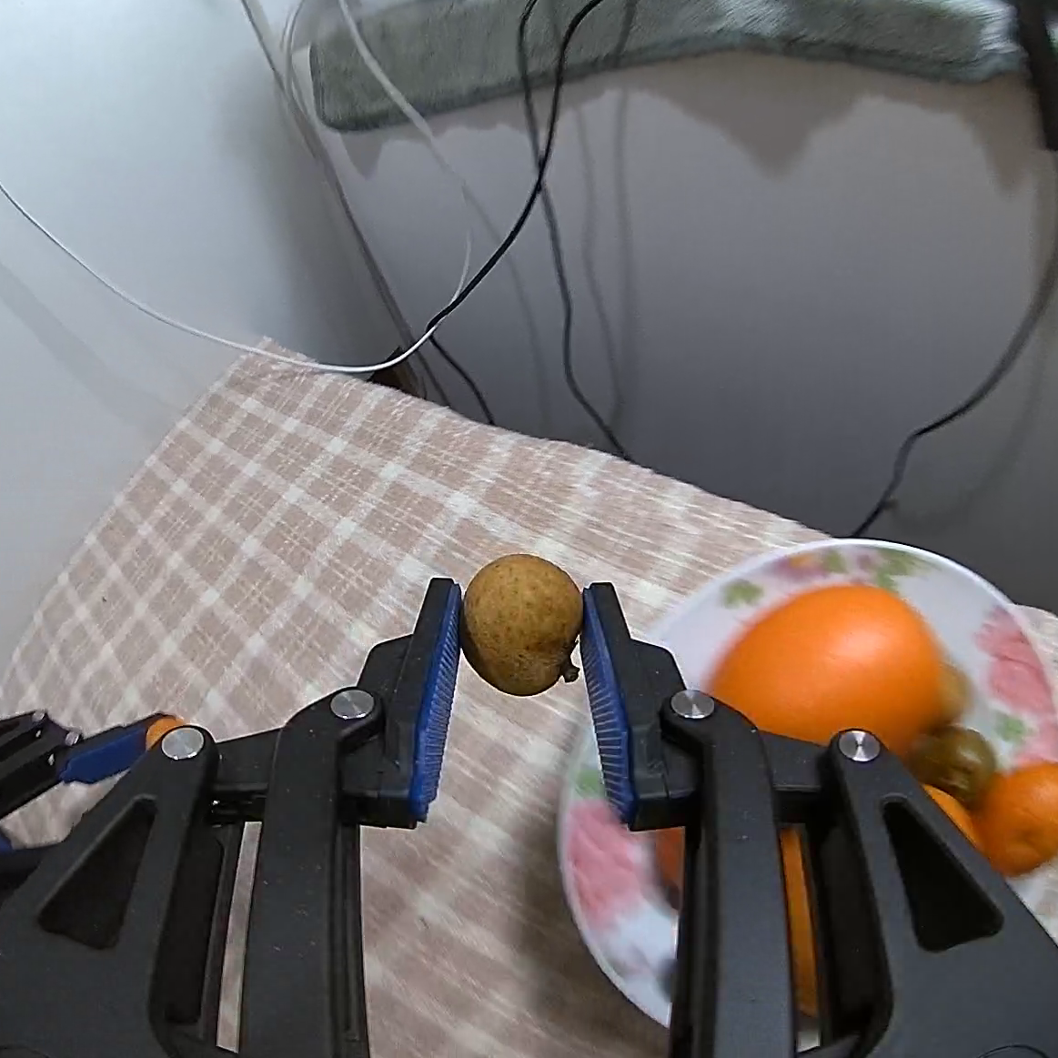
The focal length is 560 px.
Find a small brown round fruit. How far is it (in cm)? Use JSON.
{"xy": [522, 606], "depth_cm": 10.7}
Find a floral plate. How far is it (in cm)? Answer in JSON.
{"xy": [624, 918], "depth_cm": 12.3}
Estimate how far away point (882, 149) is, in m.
0.191
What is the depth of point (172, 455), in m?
0.355
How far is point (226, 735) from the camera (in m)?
0.219
